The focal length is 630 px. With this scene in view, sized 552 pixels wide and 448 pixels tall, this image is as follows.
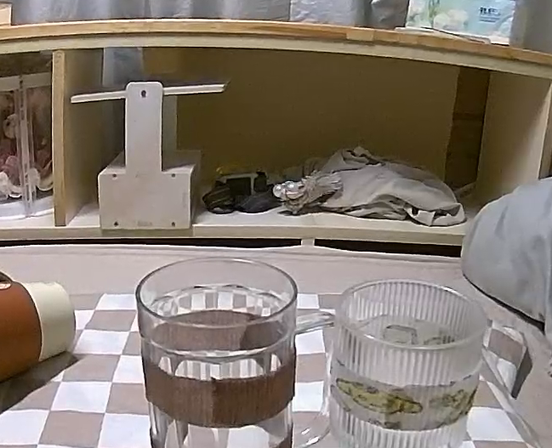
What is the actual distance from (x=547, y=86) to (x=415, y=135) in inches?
11.70

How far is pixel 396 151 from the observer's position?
1.130m

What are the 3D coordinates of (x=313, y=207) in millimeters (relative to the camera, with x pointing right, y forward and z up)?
(57, 984, 25)

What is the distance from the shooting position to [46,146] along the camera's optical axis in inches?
36.41

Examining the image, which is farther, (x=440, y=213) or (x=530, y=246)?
(x=440, y=213)

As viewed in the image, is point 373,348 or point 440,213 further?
point 440,213

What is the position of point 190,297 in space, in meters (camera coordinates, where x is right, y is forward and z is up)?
(-0.041, 0.302, -0.034)

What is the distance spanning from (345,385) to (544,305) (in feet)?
1.581

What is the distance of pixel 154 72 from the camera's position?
1.072m

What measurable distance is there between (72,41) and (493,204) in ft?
1.979

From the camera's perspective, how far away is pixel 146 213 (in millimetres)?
866

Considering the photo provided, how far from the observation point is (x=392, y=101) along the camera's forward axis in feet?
3.624

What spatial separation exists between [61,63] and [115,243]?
10.26 inches

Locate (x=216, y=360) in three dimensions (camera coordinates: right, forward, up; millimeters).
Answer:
(-26, 270, -58)

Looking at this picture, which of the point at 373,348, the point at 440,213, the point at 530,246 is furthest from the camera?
the point at 440,213

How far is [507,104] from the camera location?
101.2 centimetres

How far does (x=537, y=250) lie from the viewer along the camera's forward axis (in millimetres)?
688

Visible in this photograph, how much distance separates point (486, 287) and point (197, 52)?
2.047 feet

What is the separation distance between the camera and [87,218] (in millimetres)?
905

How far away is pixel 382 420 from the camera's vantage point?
27.6 centimetres

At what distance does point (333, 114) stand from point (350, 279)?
41.2cm

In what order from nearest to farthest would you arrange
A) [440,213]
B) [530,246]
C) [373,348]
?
1. [373,348]
2. [530,246]
3. [440,213]
